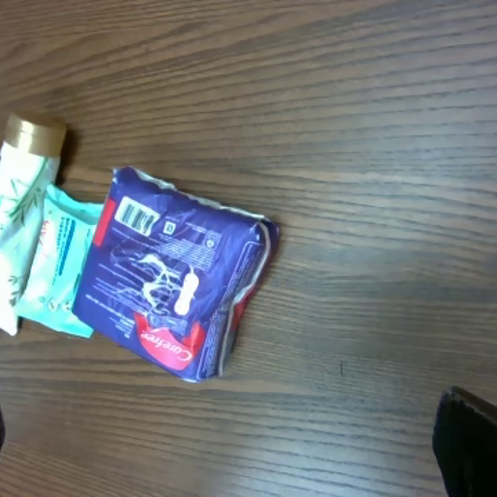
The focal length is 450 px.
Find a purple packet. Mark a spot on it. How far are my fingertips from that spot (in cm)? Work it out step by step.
Where the fingertips would meet: pixel (214, 410), depth ≈ 9.5 cm
Purple packet: pixel (171, 276), depth ≈ 31.6 cm
Ahead = object depth - fingertip depth = 31.6 - 9.5 = 22.1 cm
Right of the fingertips ≈ -3.1 cm
Down from the fingertips ≈ -1.3 cm
Total distance = √(ahead² + right² + down²) = √(22.1² + (-3.1)² + (-1.3)²) = 22.4 cm
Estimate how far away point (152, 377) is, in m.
0.39
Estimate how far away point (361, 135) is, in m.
0.32
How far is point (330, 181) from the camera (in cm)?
32.8
